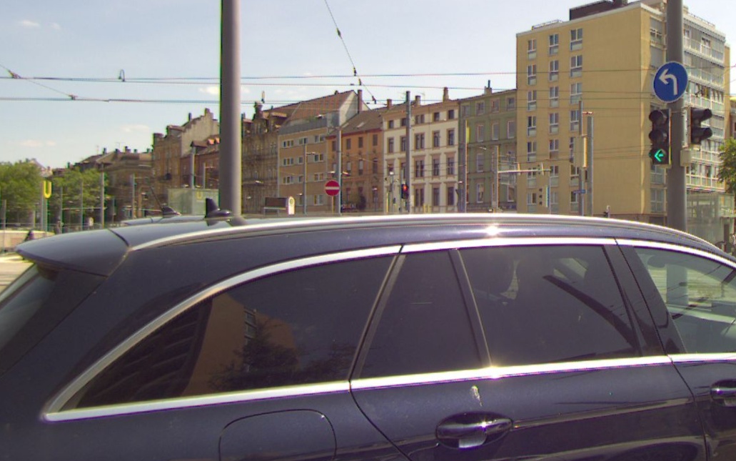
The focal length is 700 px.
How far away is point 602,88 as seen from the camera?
221ft

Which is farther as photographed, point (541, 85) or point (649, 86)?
point (541, 85)

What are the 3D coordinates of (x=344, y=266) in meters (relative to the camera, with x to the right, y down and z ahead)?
(-0.06, 0.10, 2.04)

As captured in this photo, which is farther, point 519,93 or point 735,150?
point 519,93

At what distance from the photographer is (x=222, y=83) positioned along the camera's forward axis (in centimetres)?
918

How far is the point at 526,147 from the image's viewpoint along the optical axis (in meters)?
75.3

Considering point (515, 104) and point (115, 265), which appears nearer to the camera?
point (115, 265)

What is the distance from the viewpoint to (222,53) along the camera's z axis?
9.21 meters

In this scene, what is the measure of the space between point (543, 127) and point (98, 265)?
74906 millimetres

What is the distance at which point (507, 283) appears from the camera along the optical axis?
3.28m

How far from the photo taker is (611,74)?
6655 cm

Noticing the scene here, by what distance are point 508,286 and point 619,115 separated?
68.0m

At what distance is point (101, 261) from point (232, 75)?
307 inches

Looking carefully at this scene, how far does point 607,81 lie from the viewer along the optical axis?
6699 centimetres

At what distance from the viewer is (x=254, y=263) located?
188 centimetres

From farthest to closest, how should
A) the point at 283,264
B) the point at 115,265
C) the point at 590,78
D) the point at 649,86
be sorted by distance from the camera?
1. the point at 590,78
2. the point at 649,86
3. the point at 283,264
4. the point at 115,265

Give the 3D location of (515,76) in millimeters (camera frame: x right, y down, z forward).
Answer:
(16395, -16460, 76434)

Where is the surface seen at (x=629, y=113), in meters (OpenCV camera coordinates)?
(25.25, -10.88, 65.07)

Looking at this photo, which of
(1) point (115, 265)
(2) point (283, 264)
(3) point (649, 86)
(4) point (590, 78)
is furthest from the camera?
(4) point (590, 78)

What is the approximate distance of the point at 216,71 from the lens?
9.24m

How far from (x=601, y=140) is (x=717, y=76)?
18.0 meters

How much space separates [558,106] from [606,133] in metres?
6.74

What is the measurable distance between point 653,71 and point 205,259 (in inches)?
388
